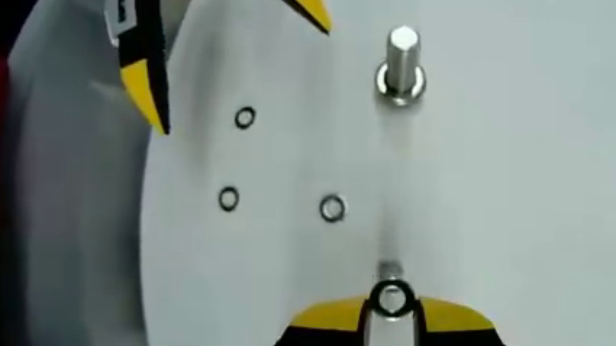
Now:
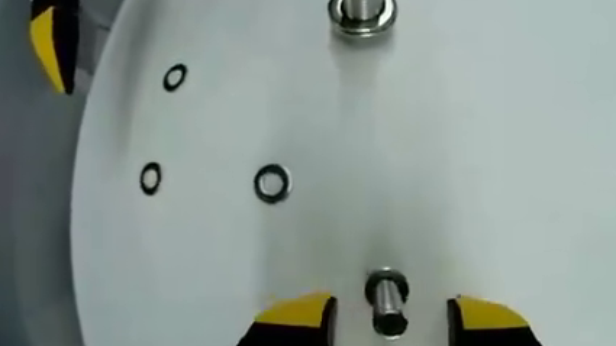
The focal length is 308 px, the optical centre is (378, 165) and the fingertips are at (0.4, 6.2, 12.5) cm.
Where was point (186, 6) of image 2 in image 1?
[247, 53]
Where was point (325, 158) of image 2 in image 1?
[372, 192]
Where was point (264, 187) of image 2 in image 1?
[326, 211]
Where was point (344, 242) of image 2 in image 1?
[385, 256]
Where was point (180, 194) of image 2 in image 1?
[256, 213]
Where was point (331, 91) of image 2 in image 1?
[376, 143]
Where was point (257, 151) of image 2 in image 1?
[320, 182]
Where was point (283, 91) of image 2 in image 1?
[339, 139]
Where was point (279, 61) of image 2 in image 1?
[335, 114]
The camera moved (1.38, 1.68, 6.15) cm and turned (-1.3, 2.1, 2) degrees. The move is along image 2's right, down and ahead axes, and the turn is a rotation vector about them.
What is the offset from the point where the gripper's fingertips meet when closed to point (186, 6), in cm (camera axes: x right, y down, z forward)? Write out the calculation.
Same point in image 1: (247, 53)
Lens distortion: too large to triangulate
Depth ≈ 16.8 cm
Right of the camera ≈ -13.8 cm
Down from the camera ≈ -11.5 cm
From the fingertips = (right, down, depth) - fingertips = (-13.8, -11.5, 16.8) - (0.4, 6.2, 12.5) = (-14.2, -17.7, 4.3) cm
If I closed now, would that point be between the fingertips? no
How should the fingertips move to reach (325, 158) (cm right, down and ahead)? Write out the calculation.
Same point in image 1: (372, 192)
Lens distortion: small
Without the rotation = (372, 192) rotated by (1.3, -2.1, -2) degrees = (362, 185)
Parallax in x = 362 - 325 = 37 px
Pixels from centre = 362 - 378 = -16 px
Depth = (focal length * move right - pixels from centre * move ahead) / parallax = (308 * 1.38 - (-16) * 6.15) / 37 = (425.04 - (-98.4)) / 37 = 523.44 / 37 = 14.1 cm
Right of the camera = (x - centre x) * depth / focal length = (325 - 378) * 14.1 / 308 = -2.4 cm
Down from the camera = (y - centre y) * depth / focal length = (158 - 165) * 14.1 / 308 = -0.3 cm
From the fingertips = (right, down, depth) - fingertips = (-2.4, -0.3, 14.1) - (0.4, 6.2, 12.5) = (-2.8, -6.5, 1.6) cm
If I closed now, would that point be between the fingertips? no
